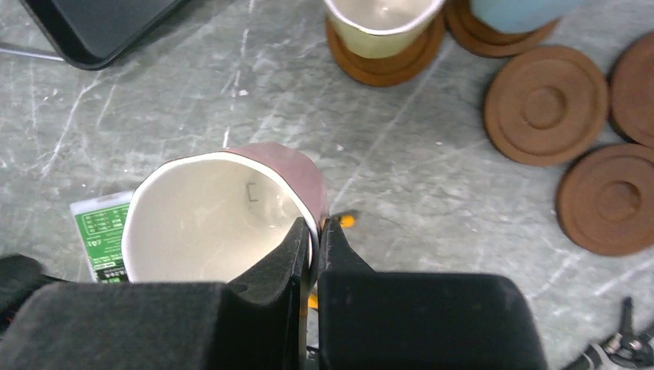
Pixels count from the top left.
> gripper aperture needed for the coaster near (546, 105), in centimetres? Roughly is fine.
~11 cm
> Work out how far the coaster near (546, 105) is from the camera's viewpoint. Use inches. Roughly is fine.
~12 in
